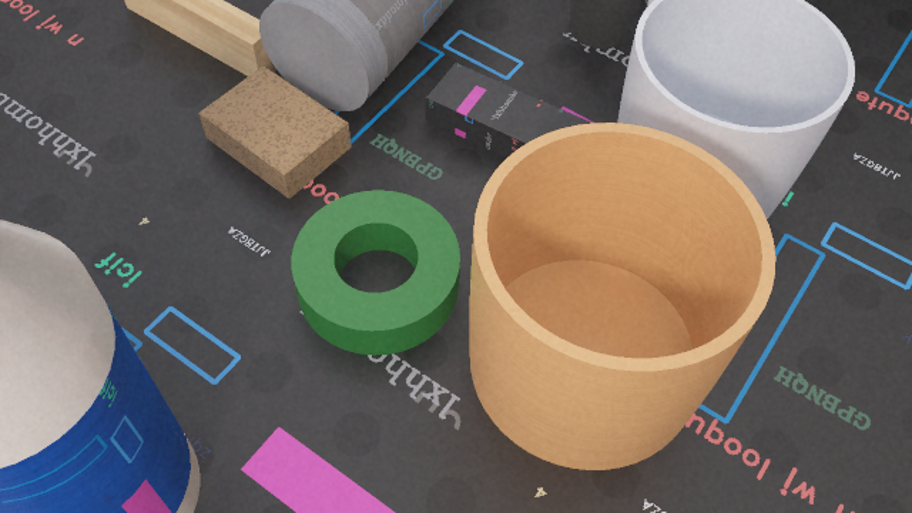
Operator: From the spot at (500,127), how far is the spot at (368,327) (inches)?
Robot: 4.4
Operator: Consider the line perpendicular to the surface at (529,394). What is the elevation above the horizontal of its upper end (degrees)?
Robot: 1
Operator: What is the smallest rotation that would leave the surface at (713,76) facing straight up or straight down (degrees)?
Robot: 86
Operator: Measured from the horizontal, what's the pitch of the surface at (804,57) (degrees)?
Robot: 88
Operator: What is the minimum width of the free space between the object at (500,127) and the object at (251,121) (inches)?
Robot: 1.4
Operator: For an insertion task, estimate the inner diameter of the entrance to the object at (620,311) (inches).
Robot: 3.2
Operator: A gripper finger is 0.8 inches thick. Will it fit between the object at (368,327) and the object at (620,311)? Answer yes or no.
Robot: No
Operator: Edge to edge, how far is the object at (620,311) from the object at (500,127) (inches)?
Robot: 1.6
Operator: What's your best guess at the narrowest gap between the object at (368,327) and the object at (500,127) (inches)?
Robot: 2.0
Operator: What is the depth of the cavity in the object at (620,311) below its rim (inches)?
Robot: 2.9
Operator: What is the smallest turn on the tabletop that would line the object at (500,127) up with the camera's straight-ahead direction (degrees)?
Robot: 61
